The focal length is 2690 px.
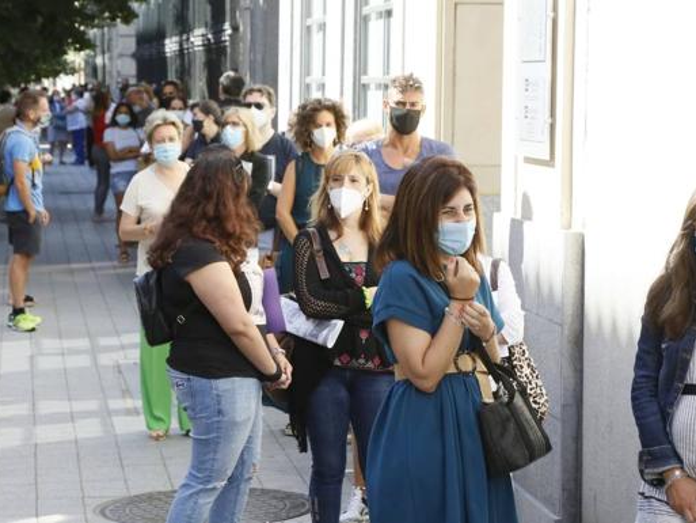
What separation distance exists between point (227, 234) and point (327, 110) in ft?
16.2

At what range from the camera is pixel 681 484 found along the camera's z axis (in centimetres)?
790

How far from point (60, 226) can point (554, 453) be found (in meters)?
27.1

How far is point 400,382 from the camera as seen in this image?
8102 mm

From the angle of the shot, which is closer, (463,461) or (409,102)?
(463,461)

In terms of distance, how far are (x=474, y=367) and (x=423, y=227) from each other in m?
0.45

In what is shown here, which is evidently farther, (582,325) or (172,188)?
(172,188)

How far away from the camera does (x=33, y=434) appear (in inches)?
628

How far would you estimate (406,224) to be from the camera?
8004 mm

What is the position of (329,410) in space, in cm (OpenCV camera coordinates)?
(-8, 60, 1078)

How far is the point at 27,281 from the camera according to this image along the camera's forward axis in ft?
91.5

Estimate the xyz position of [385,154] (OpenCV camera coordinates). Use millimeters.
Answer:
(194, -547, 13713)

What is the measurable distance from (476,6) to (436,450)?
26.1 ft

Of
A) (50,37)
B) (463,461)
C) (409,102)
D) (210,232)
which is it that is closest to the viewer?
(463,461)

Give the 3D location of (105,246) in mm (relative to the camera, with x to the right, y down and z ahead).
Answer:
(-3032, -186, 33578)

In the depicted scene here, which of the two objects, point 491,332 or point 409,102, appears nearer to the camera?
point 491,332

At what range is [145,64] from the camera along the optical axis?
6473 cm

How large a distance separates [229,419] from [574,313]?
1974mm

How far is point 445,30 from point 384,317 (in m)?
7.89

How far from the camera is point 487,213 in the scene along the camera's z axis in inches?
628

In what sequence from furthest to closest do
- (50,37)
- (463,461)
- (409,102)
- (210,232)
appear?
(50,37) → (409,102) → (210,232) → (463,461)

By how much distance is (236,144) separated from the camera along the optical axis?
16.7m

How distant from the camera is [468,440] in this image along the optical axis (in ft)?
25.9
